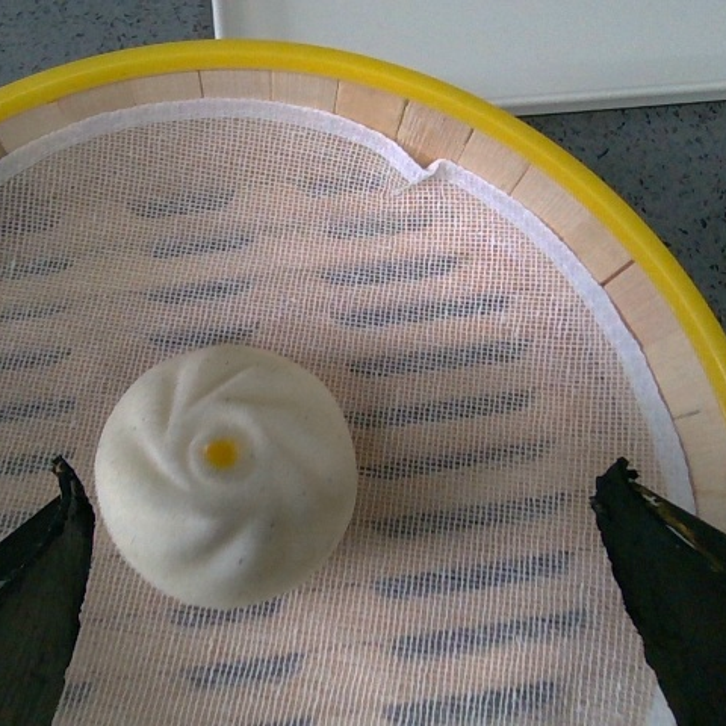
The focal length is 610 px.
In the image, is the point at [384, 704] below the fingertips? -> Yes.
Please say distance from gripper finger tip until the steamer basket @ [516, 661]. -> About 7.1 centimeters.
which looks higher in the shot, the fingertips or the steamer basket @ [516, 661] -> The fingertips.
